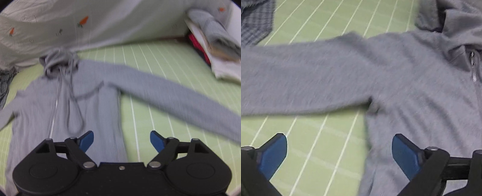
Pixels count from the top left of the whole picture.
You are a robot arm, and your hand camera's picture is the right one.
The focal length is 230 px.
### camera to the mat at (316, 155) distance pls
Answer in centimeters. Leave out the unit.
26.2

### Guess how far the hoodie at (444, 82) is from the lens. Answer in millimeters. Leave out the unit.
348

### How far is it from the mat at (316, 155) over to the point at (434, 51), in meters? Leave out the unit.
0.262

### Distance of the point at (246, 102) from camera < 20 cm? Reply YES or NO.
NO.

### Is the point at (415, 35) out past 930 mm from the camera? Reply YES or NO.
NO.

